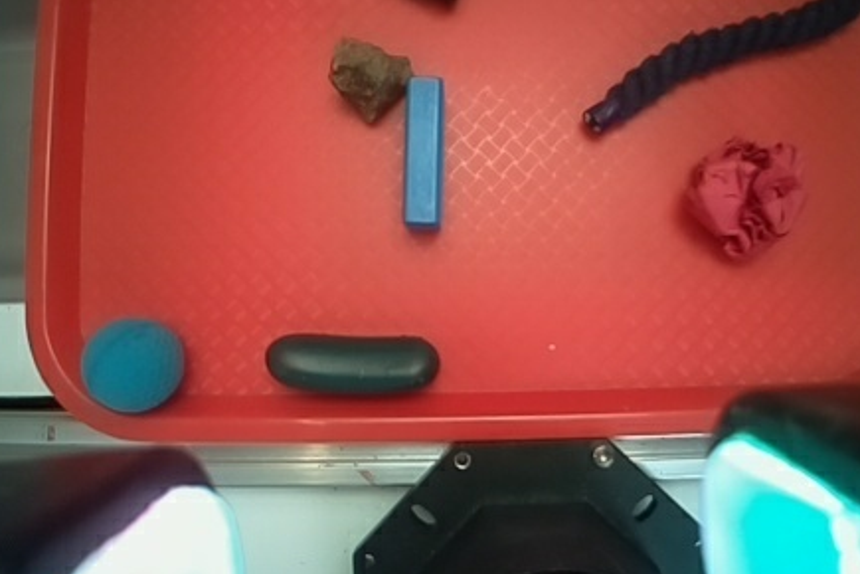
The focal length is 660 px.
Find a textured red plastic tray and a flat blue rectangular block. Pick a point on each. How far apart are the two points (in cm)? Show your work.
Textured red plastic tray: pixel (230, 10), depth: about 31.6 cm
Flat blue rectangular block: pixel (424, 153), depth: about 28.4 cm
Offset across the image: about 12.5 cm
Depth offset = 31.6 - 28.4 = 3.2 cm
Straight-line distance = sqrt(offset across the image^2 + depth offset^2) = sqrt(12.5^2 + 3.2^2) = 12.9 cm
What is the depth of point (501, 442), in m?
0.28
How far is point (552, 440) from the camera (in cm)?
28.2
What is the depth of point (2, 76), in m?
0.31
